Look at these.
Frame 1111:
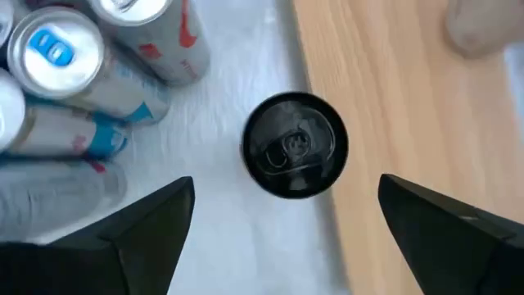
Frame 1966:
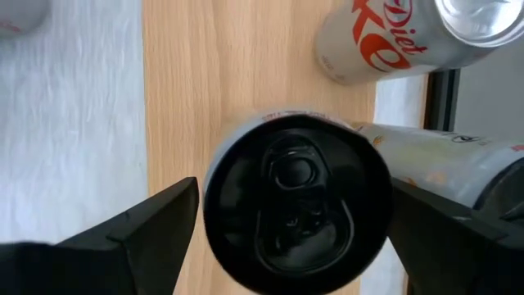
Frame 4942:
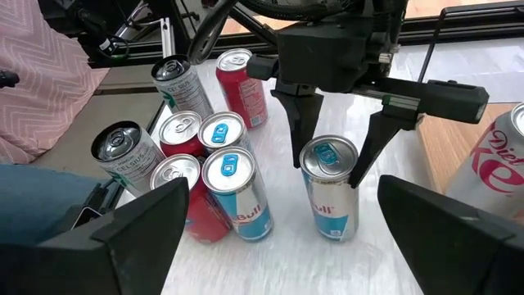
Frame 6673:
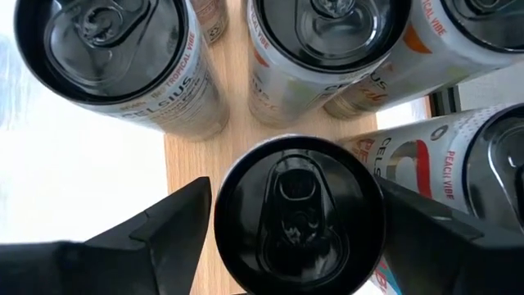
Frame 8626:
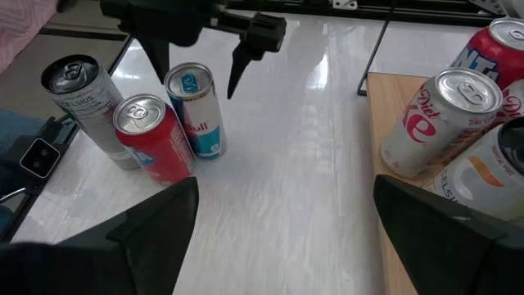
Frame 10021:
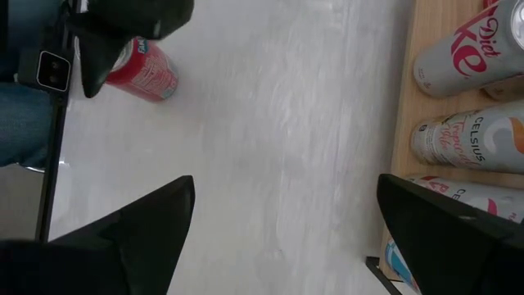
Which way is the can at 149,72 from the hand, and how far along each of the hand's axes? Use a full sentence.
Seen from the gripper's frame, the fingertips reach the can at 149,72 by moving 12.3 cm left, 3.3 cm up and 17.9 cm forward.
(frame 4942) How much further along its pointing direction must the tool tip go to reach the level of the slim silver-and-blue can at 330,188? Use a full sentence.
Projected onto the approach axis, the distance from the fingertips to the slim silver-and-blue can at 330,188 comes to 11.4 cm.
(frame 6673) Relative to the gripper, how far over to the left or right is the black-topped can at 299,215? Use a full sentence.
The off-center distance of the black-topped can at 299,215 from the gripper centerline is 0.2 cm right.
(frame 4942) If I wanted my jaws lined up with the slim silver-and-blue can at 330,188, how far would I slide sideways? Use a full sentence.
The arm's lateral step to align the jaws with the slim silver-and-blue can at 330,188 is 5.3 cm right.
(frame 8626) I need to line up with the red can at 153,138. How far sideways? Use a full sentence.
The left-right offset of the red can at 153,138 with respect to the end effector is 11.8 cm left.
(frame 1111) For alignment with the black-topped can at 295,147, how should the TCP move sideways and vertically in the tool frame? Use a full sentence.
To point right at the black-topped can at 295,147, I need to shift 0.7 cm right and 0.9 cm up.
